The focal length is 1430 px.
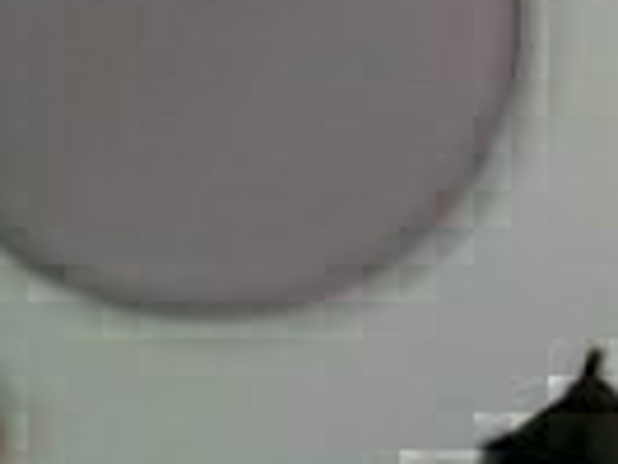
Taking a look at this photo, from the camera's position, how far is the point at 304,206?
56.5cm

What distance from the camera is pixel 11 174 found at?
22.70 inches

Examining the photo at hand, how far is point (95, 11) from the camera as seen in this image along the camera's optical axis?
568 millimetres

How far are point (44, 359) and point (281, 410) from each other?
93 mm

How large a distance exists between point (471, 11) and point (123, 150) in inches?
5.68

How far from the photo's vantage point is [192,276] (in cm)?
56.9

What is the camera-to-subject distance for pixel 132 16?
1.858 feet

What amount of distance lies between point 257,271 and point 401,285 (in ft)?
0.183

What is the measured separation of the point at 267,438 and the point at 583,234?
14.7cm

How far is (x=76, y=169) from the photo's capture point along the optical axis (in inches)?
22.56

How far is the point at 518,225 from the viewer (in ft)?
1.838

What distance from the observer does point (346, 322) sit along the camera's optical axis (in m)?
0.569

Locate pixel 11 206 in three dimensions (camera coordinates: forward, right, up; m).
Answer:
(0.578, -0.112, 0.010)

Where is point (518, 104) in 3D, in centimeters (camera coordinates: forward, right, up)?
(55.9, 8.1, 5.0)

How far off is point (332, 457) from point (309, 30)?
6.57 inches

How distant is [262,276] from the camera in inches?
22.31

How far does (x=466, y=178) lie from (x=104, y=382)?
161 millimetres

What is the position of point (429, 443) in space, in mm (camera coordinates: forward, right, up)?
(565, 47, -83)
